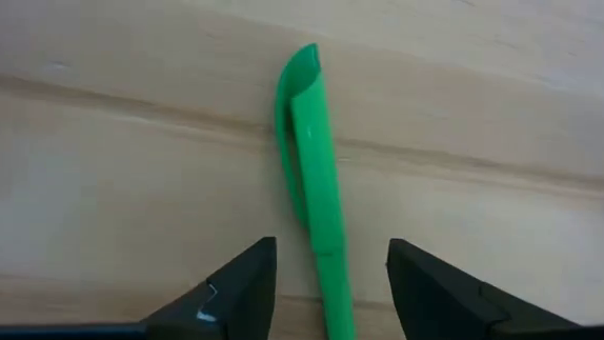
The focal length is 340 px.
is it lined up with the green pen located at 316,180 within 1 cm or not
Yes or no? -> no
